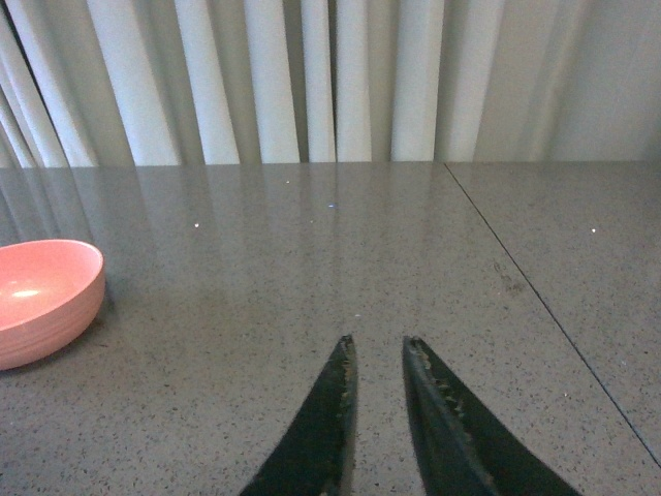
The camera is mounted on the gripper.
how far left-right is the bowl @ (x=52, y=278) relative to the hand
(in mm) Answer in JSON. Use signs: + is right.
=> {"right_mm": -265}
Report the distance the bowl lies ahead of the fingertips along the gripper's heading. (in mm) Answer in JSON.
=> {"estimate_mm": 235}
